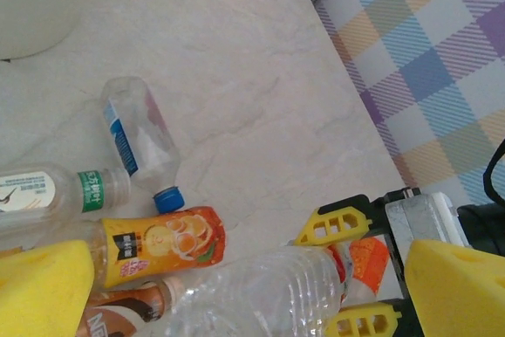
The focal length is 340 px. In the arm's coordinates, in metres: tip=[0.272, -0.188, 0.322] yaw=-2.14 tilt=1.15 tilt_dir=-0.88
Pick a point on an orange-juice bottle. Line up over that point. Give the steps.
Orange-juice bottle: pixel (159, 244)
Spot straight below the gripper: (56, 329)
Gap right in the image ≈ 0.061 m
Gap up in the image ≈ 0.070 m
Image right, in the arm's axes = (cos(yaw), sin(yaw)) = (cos(-2.14), sin(-2.14)) = (-0.539, -0.842)
Image up, in the arm's axes = (-sin(yaw), cos(yaw)) = (0.842, -0.539)
Move = gap right · image right + gap up · image up = 0.061 · (-0.539, -0.842) + 0.070 · (0.842, -0.539) = (0.026, -0.089) m
New position = tip + move = (0.272, -0.188) + (0.026, -0.089) = (0.298, -0.277) m
Length of the move = √(0.026² + (-0.089)²) = 0.093 m
Already lined up (within 0.02 m)? 0.093 ≥ 0.02, so no
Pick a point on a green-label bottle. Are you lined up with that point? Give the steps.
Green-label bottle: pixel (51, 193)
Spot straight below the gripper: (56, 329)
Gap right in the image ≈ -0.042 m
Gap up in the image ≈ 0.098 m
Image right, in the arm's axes = (cos(yaw), sin(yaw)) = (cos(-2.14), sin(-2.14)) = (-0.539, -0.842)
Image up, in the arm's axes = (-sin(yaw), cos(yaw)) = (0.842, -0.539)
Move = gap right · image right + gap up · image up = -0.042 · (-0.539, -0.842) + 0.098 · (0.842, -0.539) = (0.105, -0.017) m
New position = tip + move = (0.272, -0.188) + (0.105, -0.017) = (0.377, -0.205) m
Length of the move = √(0.105² + (-0.017)²) = 0.106 m
Lined up (within 0.02 m)? 0.106 ≥ 0.02, so no
